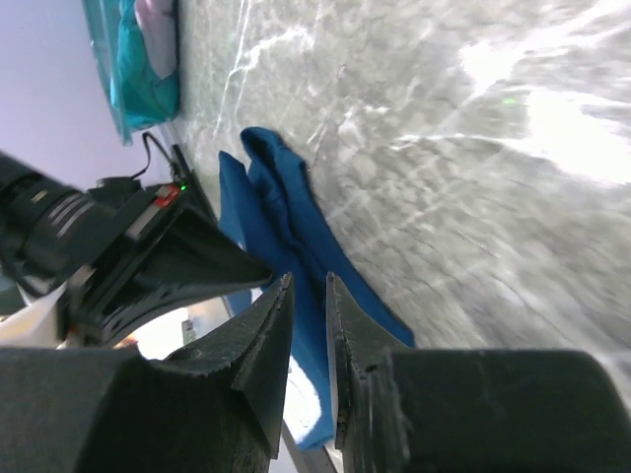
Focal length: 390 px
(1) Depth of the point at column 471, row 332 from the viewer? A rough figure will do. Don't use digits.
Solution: eighteen centimetres
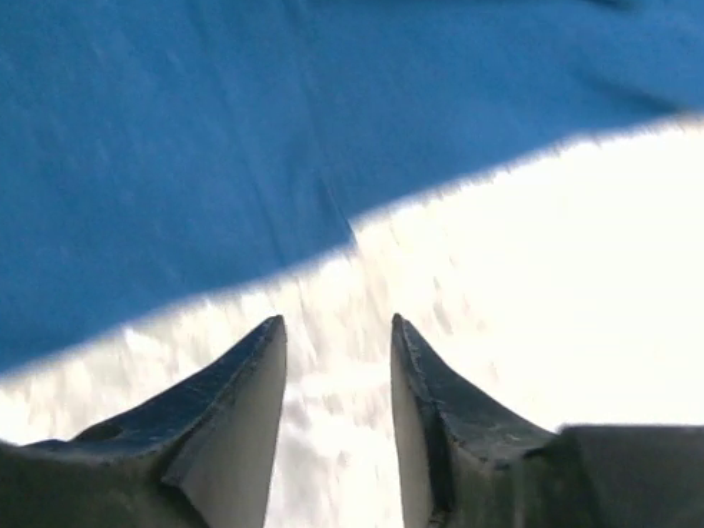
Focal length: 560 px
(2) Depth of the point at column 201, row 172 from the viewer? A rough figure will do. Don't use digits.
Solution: nineteen centimetres
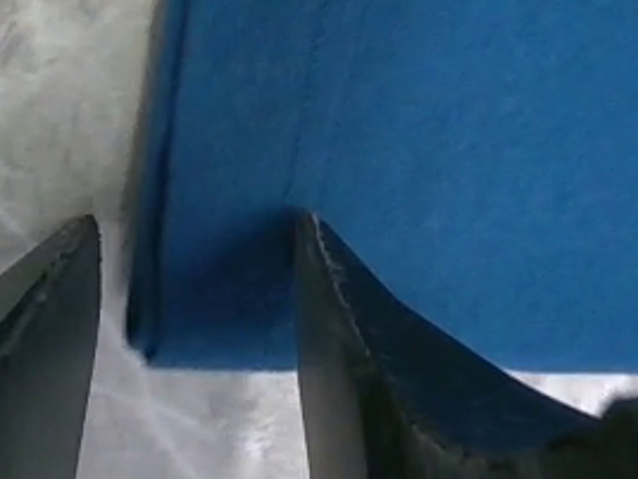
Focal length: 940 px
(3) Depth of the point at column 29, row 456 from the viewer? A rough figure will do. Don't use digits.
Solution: ten centimetres
